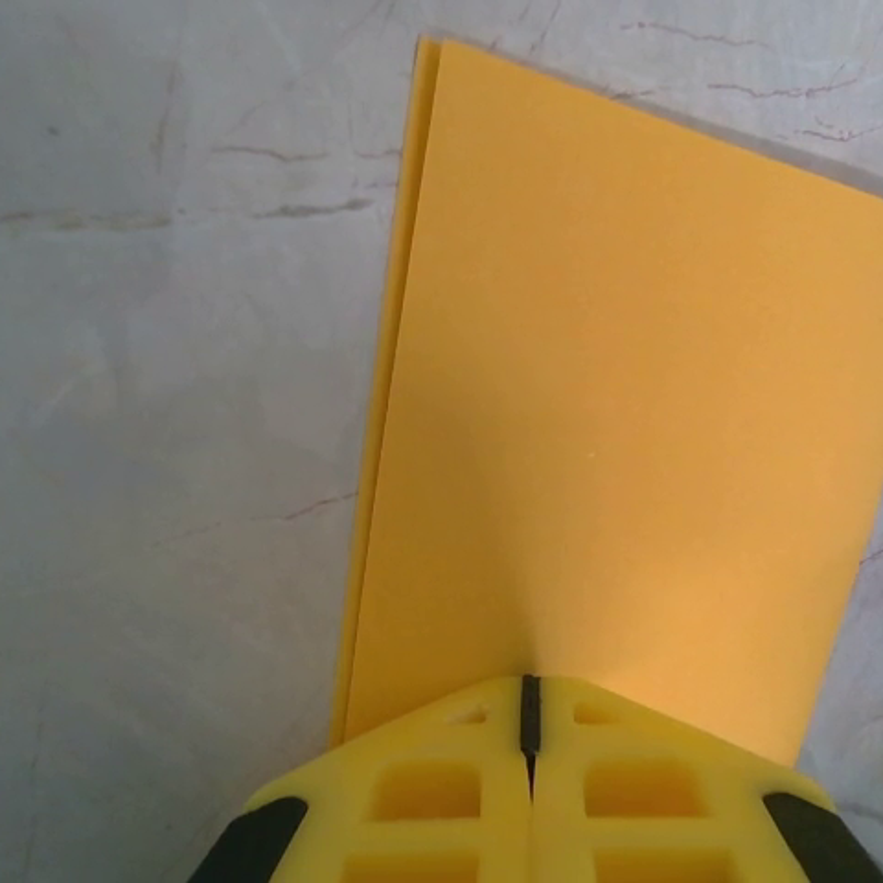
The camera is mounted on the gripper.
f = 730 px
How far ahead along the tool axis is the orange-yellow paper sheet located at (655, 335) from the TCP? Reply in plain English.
Depth-wise, along the approach, the orange-yellow paper sheet located at (655, 335) lies in front of the fingers by 0.6 in.
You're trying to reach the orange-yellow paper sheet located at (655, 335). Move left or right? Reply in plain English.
In this image, the orange-yellow paper sheet located at (655, 335) sits on the gripper's right.
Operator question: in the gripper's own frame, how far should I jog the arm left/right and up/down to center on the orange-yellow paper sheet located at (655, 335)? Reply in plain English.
To line the gripper up with the orange-yellow paper sheet located at (655, 335) in its own frame, it should move 0.6 in right and 1.8 in up.
